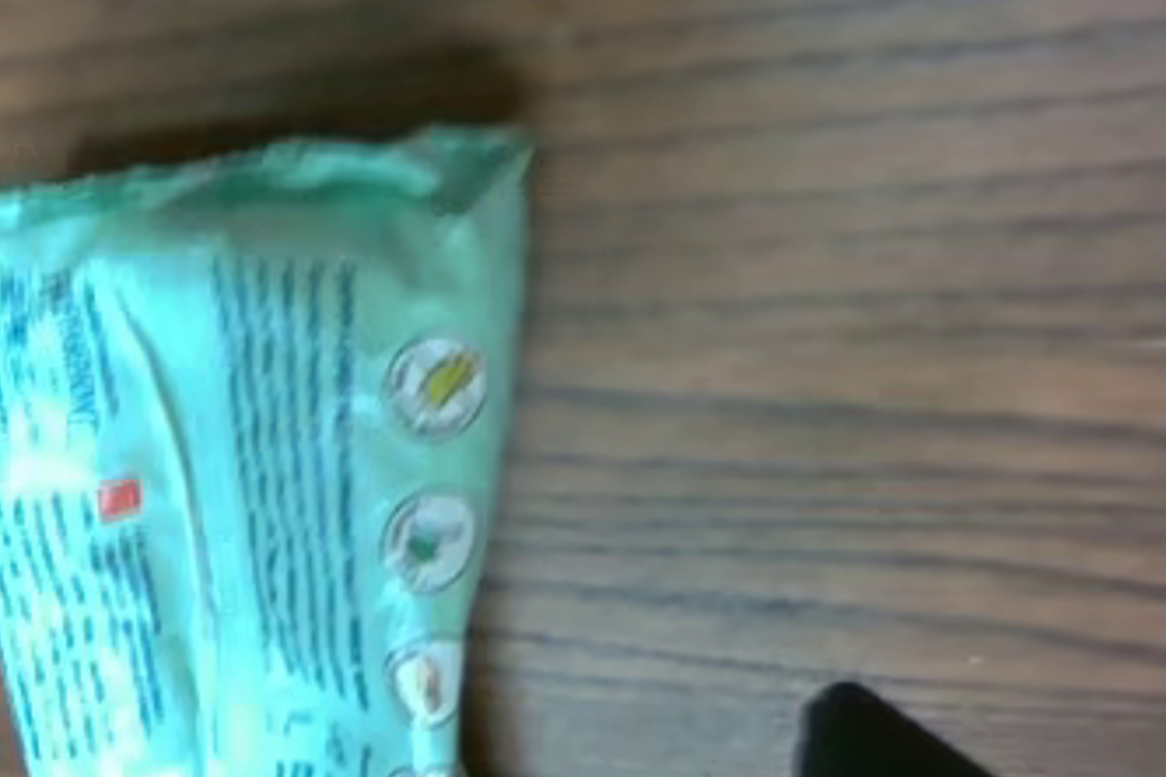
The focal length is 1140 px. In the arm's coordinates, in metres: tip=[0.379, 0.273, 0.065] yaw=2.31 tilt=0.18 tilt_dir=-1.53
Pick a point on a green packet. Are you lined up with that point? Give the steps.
Green packet: at (225, 327)
Going straight down, the gripper lands at: (456, 567)
Gap right in the image ≈ -0.021 m
Gap up in the image ≈ 0.029 m
Image right, in the arm's axes = (cos(yaw), sin(yaw)) = (cos(2.31), sin(2.31)) = (-0.674, 0.739)
Image up, in the arm's axes = (-sin(yaw), cos(yaw)) = (-0.739, -0.674)
Move = gap right × image right + gap up × image up = -0.021 × (-0.674, 0.739) + 0.029 × (-0.739, -0.674) = (-0.007, -0.035) m
Target = tip + move = (0.379, 0.273) + (-0.007, -0.035) = (0.372, 0.238) m
Length of the move = √((-0.007)² + (-0.035)²) = 0.036 m
Lined up (within 0.02 m)? 0.036 ≥ 0.02, so no
